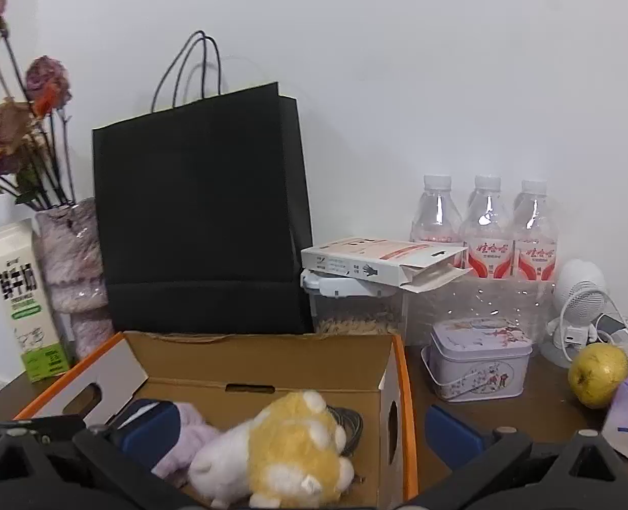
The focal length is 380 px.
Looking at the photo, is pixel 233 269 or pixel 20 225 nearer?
pixel 233 269

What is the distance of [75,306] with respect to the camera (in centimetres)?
42.9

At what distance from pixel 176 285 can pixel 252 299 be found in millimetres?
93

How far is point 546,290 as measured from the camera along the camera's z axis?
399 mm

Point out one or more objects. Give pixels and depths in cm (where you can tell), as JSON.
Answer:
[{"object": "box", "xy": [397, 407]}, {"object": "tin", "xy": [481, 362], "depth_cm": 34.2}, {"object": "yellow-green fruit", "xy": [600, 374], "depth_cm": 28.1}, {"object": "plush paw", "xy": [288, 453], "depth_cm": 18.2}]

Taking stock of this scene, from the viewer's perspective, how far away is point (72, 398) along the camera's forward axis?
304 millimetres

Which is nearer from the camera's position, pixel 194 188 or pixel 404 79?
pixel 194 188

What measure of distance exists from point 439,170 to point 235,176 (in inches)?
9.65

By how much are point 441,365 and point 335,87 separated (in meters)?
0.348

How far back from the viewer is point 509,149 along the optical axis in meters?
0.420

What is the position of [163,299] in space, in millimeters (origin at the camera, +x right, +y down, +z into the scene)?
(-177, 49, 417)

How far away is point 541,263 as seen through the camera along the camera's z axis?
0.393 m

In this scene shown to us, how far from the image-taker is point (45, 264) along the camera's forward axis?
1.401 ft

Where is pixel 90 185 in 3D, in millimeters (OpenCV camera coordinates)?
(-355, -126, 526)

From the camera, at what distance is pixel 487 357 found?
0.341 meters

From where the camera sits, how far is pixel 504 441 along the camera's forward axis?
7.5cm

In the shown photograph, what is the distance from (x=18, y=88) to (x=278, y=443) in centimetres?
76.0

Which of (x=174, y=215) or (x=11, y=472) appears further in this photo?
(x=174, y=215)
